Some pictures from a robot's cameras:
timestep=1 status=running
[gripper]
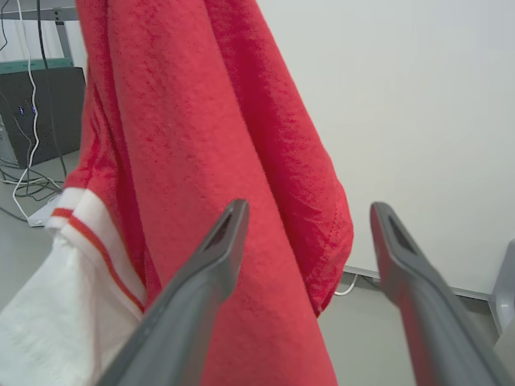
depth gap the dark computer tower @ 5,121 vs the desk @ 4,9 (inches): 17.4
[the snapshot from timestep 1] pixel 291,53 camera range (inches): 24.3
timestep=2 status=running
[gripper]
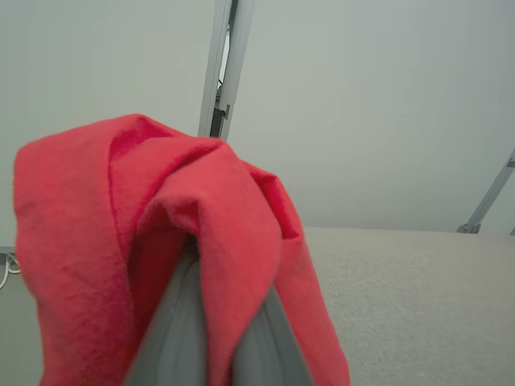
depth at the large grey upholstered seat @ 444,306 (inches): 13.6
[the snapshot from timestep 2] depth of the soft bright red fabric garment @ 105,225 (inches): 2.7
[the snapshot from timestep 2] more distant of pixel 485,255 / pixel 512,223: pixel 512,223
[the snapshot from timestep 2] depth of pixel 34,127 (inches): 19.0
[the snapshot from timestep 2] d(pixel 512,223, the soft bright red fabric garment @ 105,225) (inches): 54.2
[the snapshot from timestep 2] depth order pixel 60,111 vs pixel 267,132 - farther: pixel 267,132
